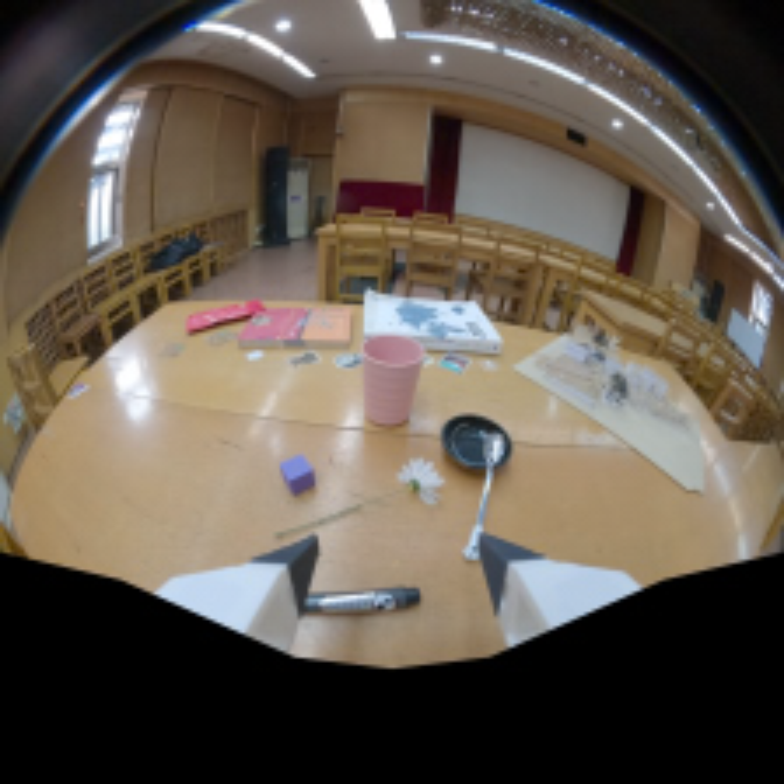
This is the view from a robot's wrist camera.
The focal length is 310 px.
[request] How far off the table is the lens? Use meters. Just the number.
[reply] 0.289
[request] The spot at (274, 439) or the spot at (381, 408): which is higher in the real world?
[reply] spot at (381, 408)
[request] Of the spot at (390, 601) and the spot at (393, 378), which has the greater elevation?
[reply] spot at (393, 378)
